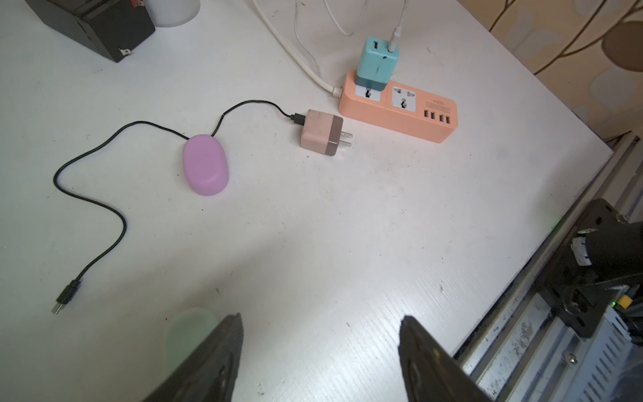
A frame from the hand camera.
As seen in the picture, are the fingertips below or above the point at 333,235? Below
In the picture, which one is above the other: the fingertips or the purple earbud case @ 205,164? The purple earbud case @ 205,164
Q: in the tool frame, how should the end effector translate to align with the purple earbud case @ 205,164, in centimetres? left 11.4, up 1.7
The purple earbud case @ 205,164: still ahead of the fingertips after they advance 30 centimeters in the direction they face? No
